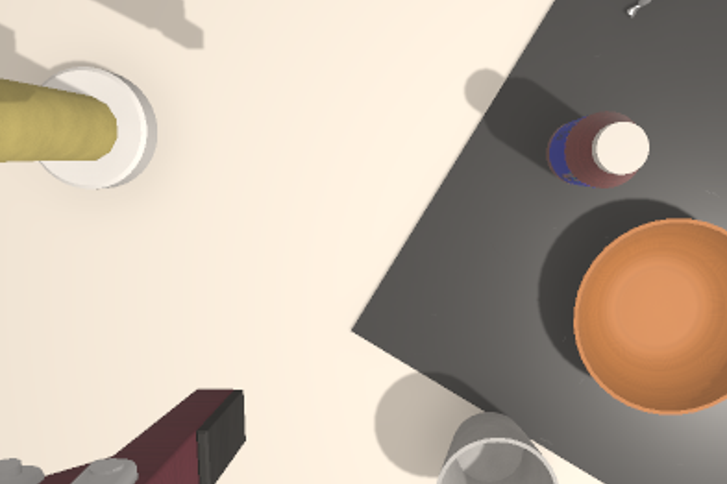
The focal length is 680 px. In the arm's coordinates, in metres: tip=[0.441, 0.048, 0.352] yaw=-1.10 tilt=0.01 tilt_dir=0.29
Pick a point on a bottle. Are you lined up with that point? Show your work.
Bottle: pixel (598, 150)
Spot straight below the gripper: (456, 233)
Offset right in the image ≈ 0.079 m
Offset up in the image ≈ 0.061 m
Image right, in the arm's axes = (cos(yaw), sin(yaw)) = (cos(-1.10), sin(-1.10)) = (0.454, -0.891)
Image up, in the arm's axes = (-sin(yaw), cos(yaw)) = (0.891, 0.454)
Move = offset right × image right + offset up × image up = 0.079 × (0.454, -0.891) + 0.061 × (0.891, 0.454) = (0.090, -0.043) m
Goal = tip + move = (0.441, 0.048) + (0.090, -0.043) = (0.531, 0.005) m
Distance to move = √(0.090² + (-0.043)²) = 0.100 m
Lined up (within 0.02 m)? 0.100 ≥ 0.02, so no
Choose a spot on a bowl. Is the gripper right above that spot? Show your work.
Bowl: pixel (674, 316)
Spot straight below the gripper: (456, 233)
Offset right in the image ≈ 0.170 m
Offset up in the image ≈ -0.065 m
Image right, in the arm's axes = (cos(yaw), sin(yaw)) = (cos(-1.10), sin(-1.10)) = (0.454, -0.891)
Image up, in the arm's axes = (-sin(yaw), cos(yaw)) = (0.891, 0.454)
Move = offset right × image right + offset up × image up = 0.170 × (0.454, -0.891) + (-0.065) × (0.891, 0.454) = (0.019, -0.181) m
Goal = tip + move = (0.441, 0.048) + (0.019, -0.181) = (0.460, -0.133) m
Distance to move = √(0.019² + (-0.181)²) = 0.182 m
Lined up (within 0.02 m)? 0.182 ≥ 0.02, so no
